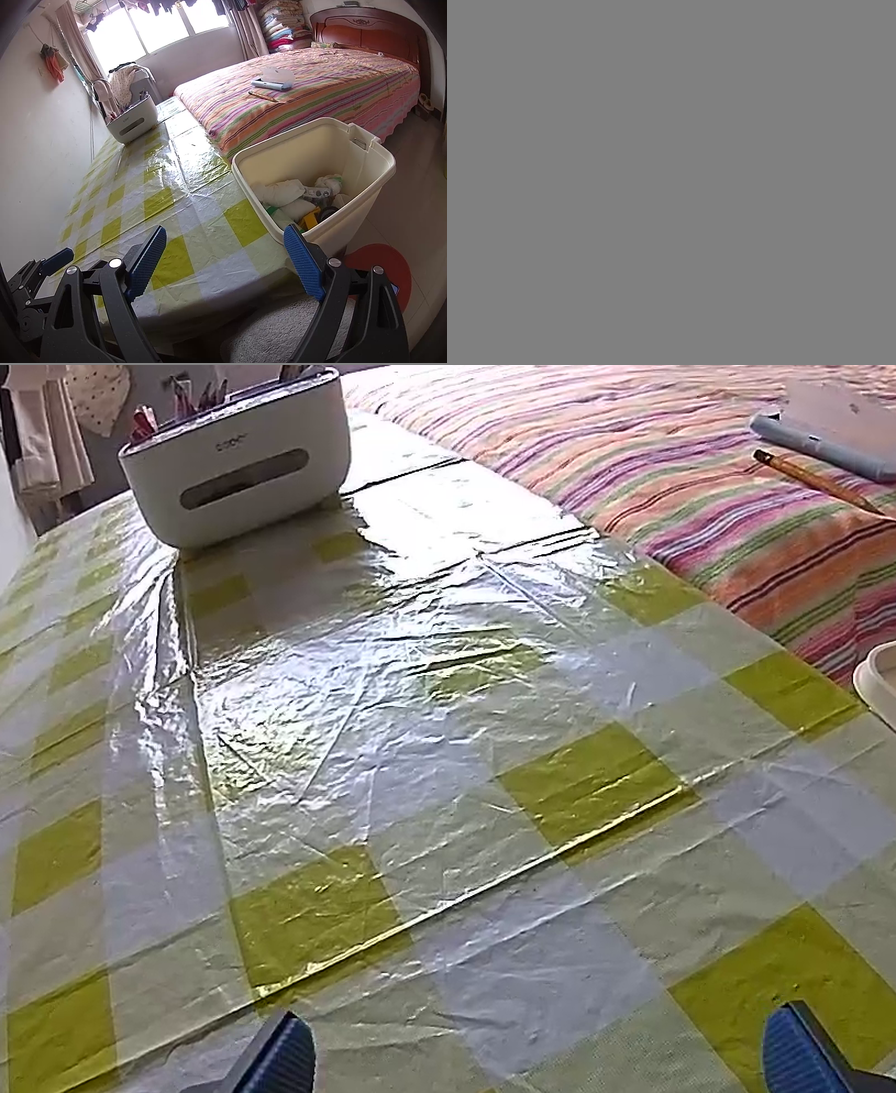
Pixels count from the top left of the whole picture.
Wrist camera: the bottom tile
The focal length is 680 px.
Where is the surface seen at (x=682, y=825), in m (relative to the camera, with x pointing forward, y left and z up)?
(0.223, -0.081, -0.032)

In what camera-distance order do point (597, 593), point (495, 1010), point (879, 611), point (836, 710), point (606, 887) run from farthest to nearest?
1. point (879, 611)
2. point (597, 593)
3. point (836, 710)
4. point (606, 887)
5. point (495, 1010)

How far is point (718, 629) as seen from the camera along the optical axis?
0.316 meters

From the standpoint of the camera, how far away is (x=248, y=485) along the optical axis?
53.7cm

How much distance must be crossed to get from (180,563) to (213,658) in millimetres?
229

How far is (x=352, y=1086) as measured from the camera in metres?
0.172

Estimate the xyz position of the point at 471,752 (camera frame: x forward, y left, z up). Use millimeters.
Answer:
(277, -10, -9)

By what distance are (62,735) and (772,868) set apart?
1.301ft

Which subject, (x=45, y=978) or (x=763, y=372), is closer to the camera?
(x=45, y=978)

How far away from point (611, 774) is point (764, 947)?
92 mm

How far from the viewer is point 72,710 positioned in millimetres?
402

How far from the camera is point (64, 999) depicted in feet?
0.712

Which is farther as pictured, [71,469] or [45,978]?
[71,469]

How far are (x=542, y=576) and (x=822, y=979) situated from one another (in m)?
0.284

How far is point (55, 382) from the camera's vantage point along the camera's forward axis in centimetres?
138.6

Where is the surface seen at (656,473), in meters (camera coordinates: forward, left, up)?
(0.505, -0.160, 0.212)

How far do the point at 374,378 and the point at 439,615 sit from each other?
1128 mm

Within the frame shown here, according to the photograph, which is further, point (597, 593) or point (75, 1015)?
point (597, 593)

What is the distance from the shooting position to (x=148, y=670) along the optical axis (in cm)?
41.3

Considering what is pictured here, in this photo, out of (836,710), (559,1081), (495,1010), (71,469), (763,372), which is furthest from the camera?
(71,469)

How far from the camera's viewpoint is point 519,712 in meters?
0.292

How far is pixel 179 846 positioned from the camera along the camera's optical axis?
270mm

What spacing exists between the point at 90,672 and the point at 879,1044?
499 millimetres
